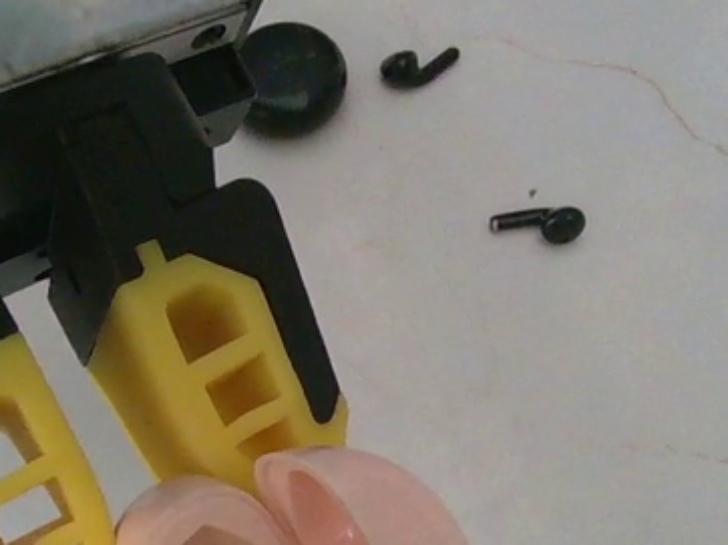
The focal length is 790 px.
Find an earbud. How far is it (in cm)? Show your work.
Position in the image: (562, 226)
Endpoints: (489, 226), (584, 226)
Size in pixels = 584 - 489 = 95 px
Physical size ≈ 3.3 cm
Depth = focal length × physical size / size in pixels = 790 × 3.3 / 95 = 27.4 cm
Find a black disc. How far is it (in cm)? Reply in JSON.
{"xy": [294, 61], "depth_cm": 30.4}
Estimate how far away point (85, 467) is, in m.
0.105
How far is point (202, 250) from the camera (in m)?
0.109
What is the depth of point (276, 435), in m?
0.118
